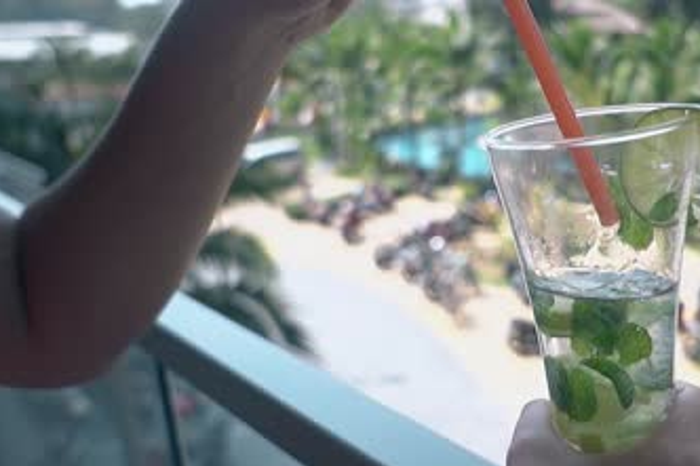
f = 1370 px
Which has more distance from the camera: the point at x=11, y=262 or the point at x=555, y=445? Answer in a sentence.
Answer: The farther one is the point at x=11, y=262.
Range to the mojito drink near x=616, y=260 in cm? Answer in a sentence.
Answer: It's 55.0 cm away.
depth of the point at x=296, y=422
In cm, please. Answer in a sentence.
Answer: Its depth is about 68.4 cm.
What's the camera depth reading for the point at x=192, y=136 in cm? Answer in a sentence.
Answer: It's 62.8 cm away.
